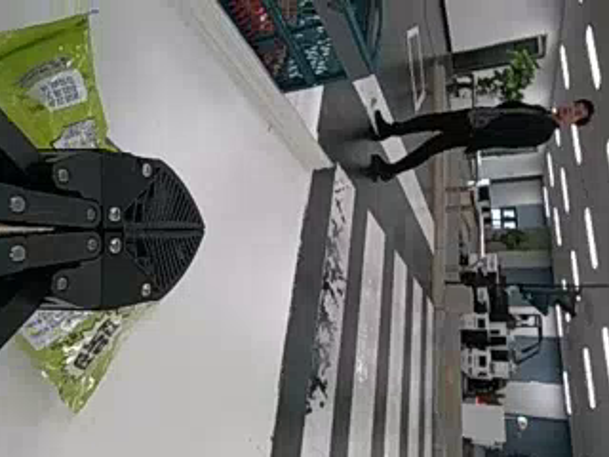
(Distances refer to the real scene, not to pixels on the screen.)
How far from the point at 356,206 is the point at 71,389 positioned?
299.8 cm

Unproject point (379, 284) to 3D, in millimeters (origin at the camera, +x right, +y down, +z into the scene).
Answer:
(679, 505, 3693)

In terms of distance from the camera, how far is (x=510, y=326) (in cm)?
935.2

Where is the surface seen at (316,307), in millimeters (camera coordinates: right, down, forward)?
(77, 473, 2481)

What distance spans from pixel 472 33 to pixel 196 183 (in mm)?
10217

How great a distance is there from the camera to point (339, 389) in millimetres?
2732

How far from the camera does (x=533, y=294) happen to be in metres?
5.841

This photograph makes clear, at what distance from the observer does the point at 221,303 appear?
49.5 centimetres

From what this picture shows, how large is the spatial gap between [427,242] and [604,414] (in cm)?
536.1

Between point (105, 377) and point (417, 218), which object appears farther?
point (417, 218)

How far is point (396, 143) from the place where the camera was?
467.1cm

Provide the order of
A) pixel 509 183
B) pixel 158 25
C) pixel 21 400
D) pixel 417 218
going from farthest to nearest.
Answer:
pixel 509 183 → pixel 417 218 → pixel 158 25 → pixel 21 400

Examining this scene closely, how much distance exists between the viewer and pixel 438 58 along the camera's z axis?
8.336 m

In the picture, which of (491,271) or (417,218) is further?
(491,271)

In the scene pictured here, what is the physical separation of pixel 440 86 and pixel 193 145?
8.303 metres

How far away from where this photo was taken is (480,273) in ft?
26.095

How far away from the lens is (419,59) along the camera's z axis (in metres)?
6.375

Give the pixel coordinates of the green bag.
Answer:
[35,71]
